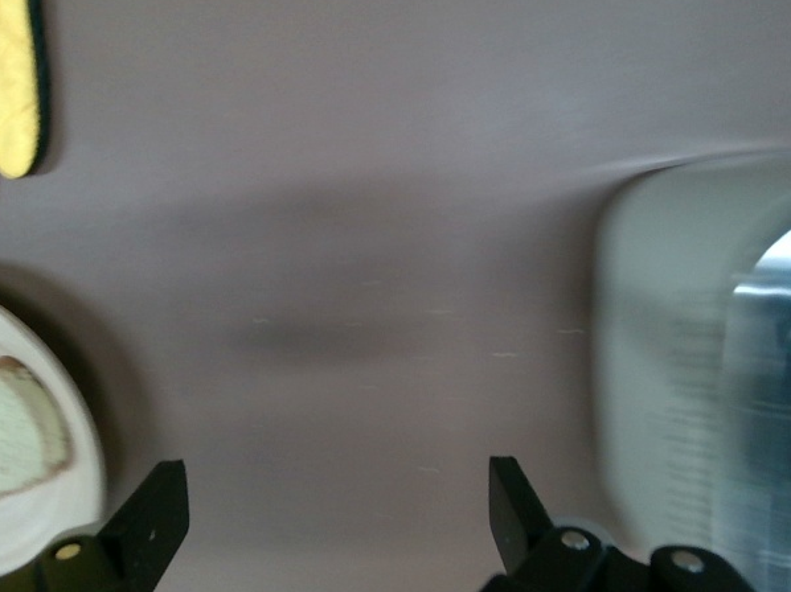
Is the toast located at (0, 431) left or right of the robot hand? It's left for the toast located at (0, 431).
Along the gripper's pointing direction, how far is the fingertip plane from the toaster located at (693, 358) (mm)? I'd say 45 mm.
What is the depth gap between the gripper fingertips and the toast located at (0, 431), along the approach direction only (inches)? I'd say 9.4 in.
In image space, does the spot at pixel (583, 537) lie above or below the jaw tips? The spot at pixel (583, 537) appears below the jaw tips in the camera image.
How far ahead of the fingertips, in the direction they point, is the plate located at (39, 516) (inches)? 9.8 in more.
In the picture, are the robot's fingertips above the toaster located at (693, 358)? No.
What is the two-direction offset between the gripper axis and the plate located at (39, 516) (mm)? You'd move 268 mm left and 168 mm down.
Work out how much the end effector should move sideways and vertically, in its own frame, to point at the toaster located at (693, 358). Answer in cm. Shift 14.2 cm right and 2.3 cm up.
